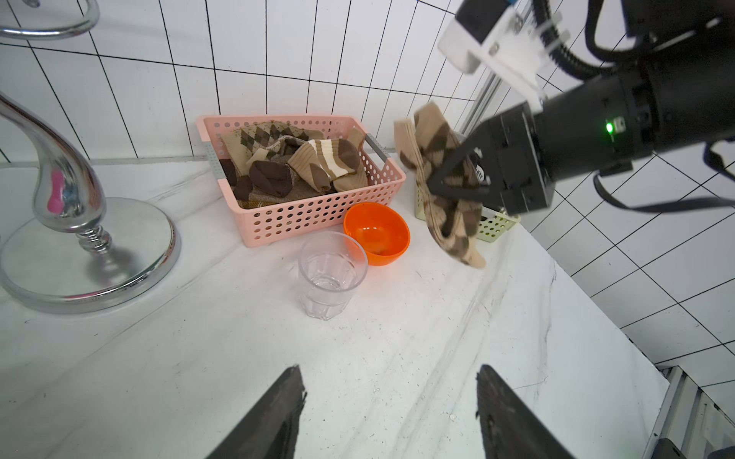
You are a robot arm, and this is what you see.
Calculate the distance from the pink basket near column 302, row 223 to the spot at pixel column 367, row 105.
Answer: distance from the pink basket near column 302, row 223 to the spot at pixel column 367, row 105 is roughly 34.3 centimetres
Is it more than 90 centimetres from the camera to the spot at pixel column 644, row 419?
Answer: nope
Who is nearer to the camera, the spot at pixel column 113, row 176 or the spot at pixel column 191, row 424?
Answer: Of the spot at pixel column 113, row 176 and the spot at pixel column 191, row 424, the one in front from the camera's view is the spot at pixel column 191, row 424.
